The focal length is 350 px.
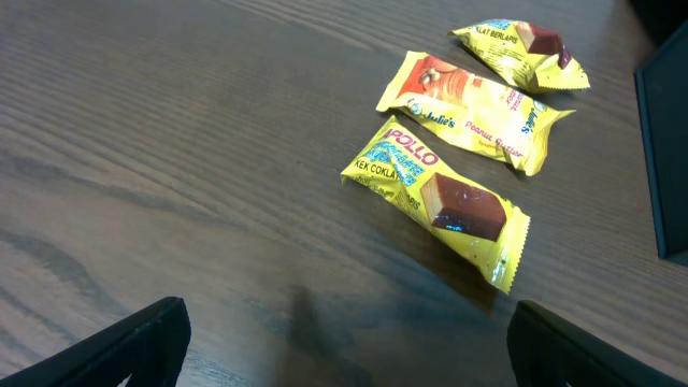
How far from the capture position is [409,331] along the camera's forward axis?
0.177 metres

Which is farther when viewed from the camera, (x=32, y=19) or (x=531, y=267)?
(x=32, y=19)

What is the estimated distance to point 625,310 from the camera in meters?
0.191

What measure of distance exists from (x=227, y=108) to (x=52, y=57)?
5.54 inches

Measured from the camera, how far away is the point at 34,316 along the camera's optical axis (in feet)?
0.550

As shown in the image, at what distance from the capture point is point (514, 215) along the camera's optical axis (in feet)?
0.646

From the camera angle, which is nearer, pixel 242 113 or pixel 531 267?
pixel 531 267

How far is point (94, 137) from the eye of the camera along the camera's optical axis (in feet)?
0.730

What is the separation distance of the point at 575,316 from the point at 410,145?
129mm

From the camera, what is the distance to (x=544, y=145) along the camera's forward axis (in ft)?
0.691

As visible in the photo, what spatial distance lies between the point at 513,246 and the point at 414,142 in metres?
0.078

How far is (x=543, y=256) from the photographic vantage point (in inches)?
8.02

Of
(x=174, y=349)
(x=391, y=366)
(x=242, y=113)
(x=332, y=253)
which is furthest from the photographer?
(x=242, y=113)

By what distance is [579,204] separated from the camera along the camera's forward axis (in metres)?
0.224

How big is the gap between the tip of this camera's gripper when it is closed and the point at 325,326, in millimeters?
87

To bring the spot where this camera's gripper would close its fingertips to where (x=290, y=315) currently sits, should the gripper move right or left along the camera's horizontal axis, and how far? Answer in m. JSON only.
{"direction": "left", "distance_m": 0.027}

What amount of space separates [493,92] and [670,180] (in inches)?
5.08

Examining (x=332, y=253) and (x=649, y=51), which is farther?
(x=649, y=51)

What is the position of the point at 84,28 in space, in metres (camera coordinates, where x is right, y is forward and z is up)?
(-0.207, 0.273, 0.131)

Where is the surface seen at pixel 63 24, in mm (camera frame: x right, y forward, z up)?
(-223, 274, 134)

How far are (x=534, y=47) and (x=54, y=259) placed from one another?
335 millimetres

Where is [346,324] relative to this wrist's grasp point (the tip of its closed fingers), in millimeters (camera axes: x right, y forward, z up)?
(1, 81, -32)

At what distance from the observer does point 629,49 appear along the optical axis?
1.031 ft

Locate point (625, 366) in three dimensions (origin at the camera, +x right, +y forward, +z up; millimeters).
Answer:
(49, 61, -30)

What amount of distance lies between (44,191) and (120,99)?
0.077 m

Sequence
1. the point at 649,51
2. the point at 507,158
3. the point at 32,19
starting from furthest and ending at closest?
1. the point at 649,51
2. the point at 32,19
3. the point at 507,158

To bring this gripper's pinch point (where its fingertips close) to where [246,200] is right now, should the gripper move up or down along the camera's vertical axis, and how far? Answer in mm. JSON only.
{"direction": "up", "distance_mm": 30}
